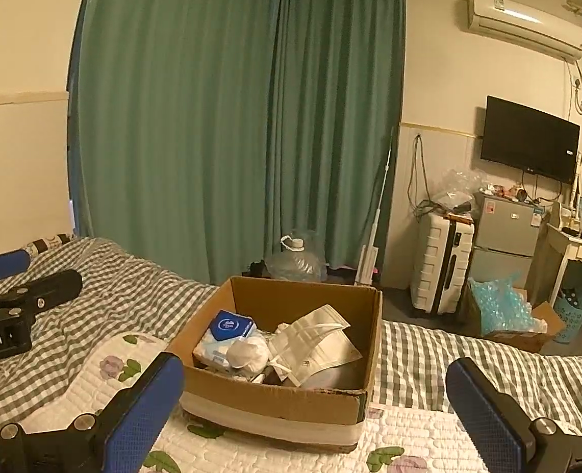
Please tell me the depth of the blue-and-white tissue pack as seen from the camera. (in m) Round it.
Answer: 0.4
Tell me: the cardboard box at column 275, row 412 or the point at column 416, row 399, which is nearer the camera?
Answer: cardboard box at column 275, row 412
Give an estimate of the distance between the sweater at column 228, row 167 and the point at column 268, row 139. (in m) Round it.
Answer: Can't see any sweater
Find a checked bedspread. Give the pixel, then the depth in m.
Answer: column 496, row 362, 0.4 meters
